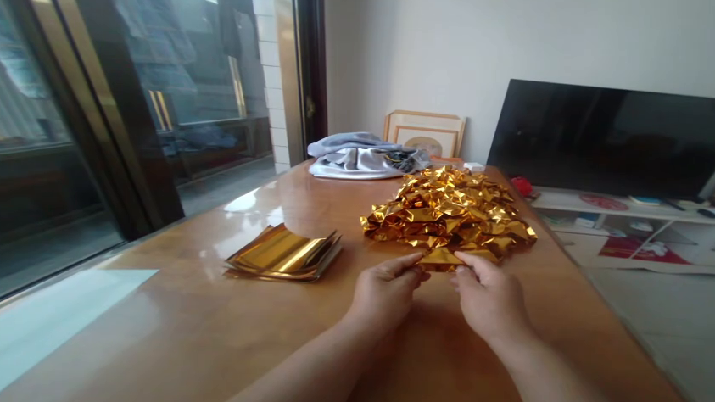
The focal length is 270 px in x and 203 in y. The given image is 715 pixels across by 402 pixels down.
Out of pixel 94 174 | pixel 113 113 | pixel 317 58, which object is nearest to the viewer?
pixel 113 113

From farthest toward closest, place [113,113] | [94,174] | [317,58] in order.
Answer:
[317,58]
[94,174]
[113,113]

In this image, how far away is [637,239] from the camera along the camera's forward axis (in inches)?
56.70

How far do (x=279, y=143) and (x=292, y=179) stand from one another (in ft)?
0.963

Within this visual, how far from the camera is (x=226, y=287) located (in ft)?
1.536

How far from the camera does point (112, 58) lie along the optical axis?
0.660 m

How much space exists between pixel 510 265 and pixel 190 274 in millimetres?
544

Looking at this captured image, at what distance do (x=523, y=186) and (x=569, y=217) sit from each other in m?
0.431

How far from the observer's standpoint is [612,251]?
4.438 ft

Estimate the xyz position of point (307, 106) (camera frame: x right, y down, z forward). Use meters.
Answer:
(-0.240, -0.639, 1.405)

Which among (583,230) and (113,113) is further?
(583,230)

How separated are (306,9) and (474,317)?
1.561 metres

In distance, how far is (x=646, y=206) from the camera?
3.845 ft

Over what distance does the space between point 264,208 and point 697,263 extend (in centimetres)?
331.4

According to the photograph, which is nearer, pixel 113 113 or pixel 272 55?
pixel 113 113

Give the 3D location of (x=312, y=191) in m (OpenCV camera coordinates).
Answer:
(-0.244, -0.081, 1.698)

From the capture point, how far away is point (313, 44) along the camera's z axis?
1257 millimetres

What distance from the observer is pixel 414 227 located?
1.745ft

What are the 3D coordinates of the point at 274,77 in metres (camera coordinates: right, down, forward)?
(-0.399, -0.825, 1.415)

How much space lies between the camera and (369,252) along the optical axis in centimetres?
54.2

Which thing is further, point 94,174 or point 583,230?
point 583,230

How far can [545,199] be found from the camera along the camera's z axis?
4.293 ft

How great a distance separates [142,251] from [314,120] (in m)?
1.130
